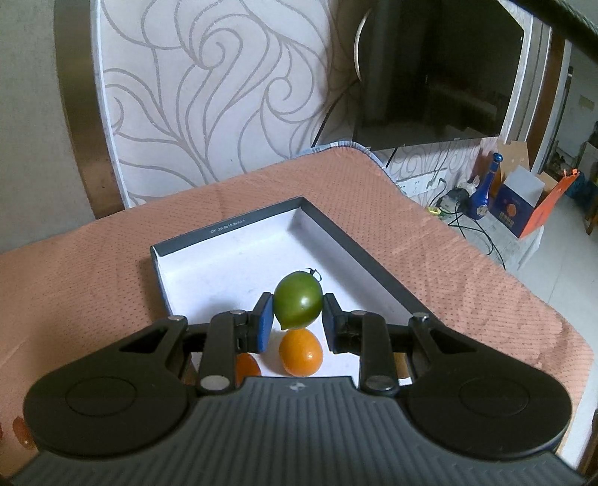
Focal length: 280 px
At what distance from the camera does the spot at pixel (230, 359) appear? I'd say 2.8 in.
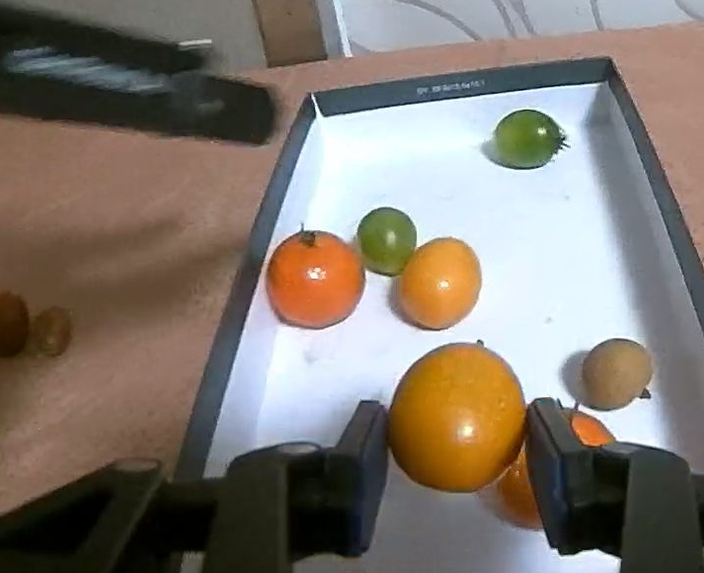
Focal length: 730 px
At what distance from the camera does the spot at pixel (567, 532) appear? I'd say 3.8 in.
